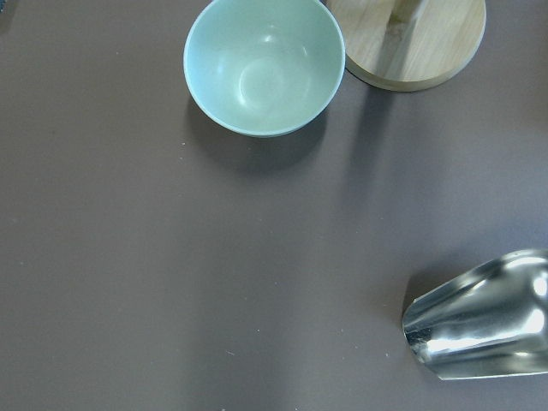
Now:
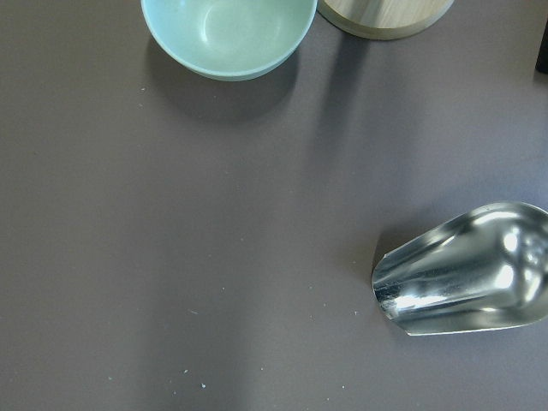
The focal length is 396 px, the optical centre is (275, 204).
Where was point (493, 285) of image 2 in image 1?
[525, 329]
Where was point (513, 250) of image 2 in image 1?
[543, 294]
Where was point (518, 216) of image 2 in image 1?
[546, 261]
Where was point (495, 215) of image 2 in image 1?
[524, 260]
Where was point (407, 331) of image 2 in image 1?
[438, 375]
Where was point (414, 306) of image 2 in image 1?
[448, 350]
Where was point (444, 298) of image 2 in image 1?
[476, 342]
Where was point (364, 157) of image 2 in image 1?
[392, 203]
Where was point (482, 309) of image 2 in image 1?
[515, 353]
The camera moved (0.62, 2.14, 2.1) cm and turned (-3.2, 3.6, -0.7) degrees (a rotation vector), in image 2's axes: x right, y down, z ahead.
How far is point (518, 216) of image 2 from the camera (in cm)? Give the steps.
In image 1: (546, 261)
Lens distortion: small
Without the rotation = (546, 261) rotated by (3.2, -3.6, 0.7) degrees = (509, 240)
Disparity in y = 240 - 216 = 24 px
Pixels from centre = 240 - 204 = 36 px
Depth = (focal length × move down - pixels from centre × move ahead) / disparity = (396 × 2.14 - 36 × 2.1) / 24 = (847.44 - 75.6) / 24 = 771.84 / 24 = 32.2 cm
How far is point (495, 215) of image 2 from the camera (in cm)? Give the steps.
In image 1: (524, 260)
Lens distortion: small
Without the rotation = (524, 260) rotated by (3.2, -3.6, 0.7) degrees = (489, 239)
Disparity in y = 239 - 215 = 24 px
Pixels from centre = 239 - 204 = 35 px
Depth = (focal length × move down - pixels from centre × move ahead) / disparity = (396 × 2.14 - 35 × 2.1) / 24 = (847.44 - 73.5) / 24 = 773.94 / 24 = 32.2 cm
